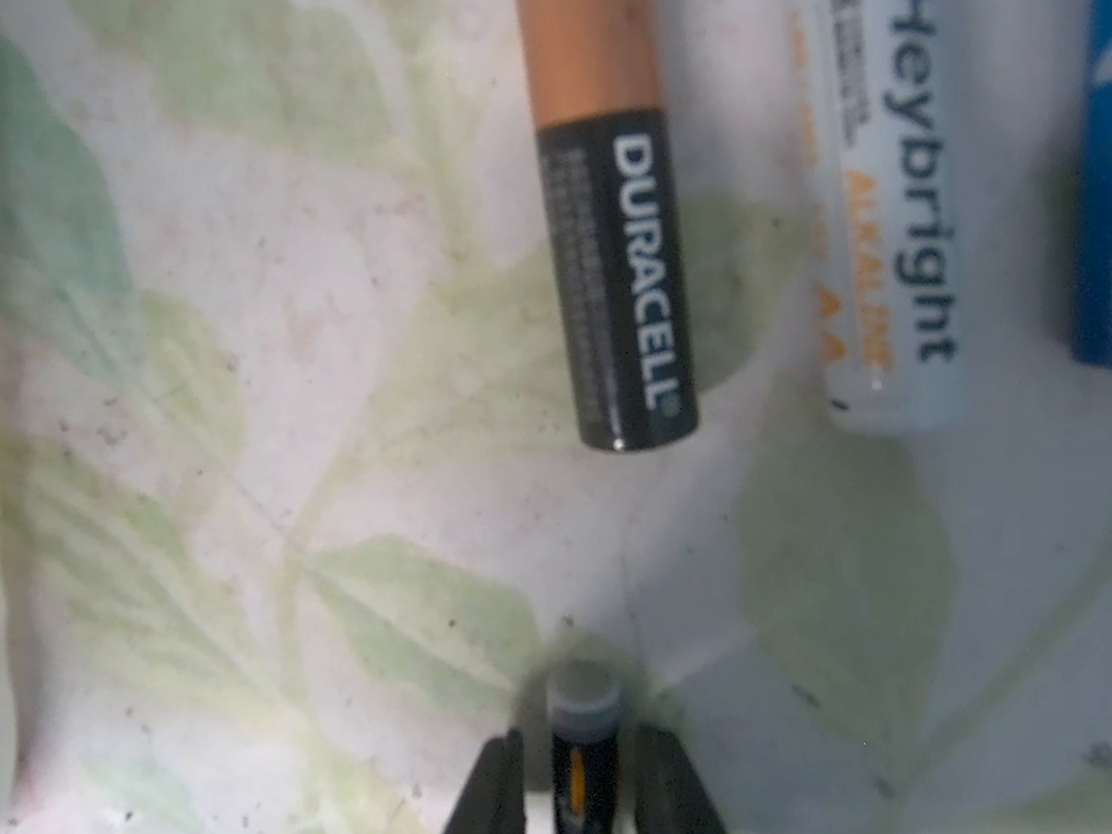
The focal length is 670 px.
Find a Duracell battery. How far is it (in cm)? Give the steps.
Location: (644, 324)
Edges: (544, 195), (672, 178)
Size in the image = √((672 − 544)² + (195 − 178)²) = 129 px
True size ≈ 1.3 cm
Distance from the camera = focal length × true size / size in the image = 670 × 1.3 / 129 = 6.8 cm
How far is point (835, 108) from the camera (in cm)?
6.2
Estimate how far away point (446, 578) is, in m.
0.092
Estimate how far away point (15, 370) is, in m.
0.094
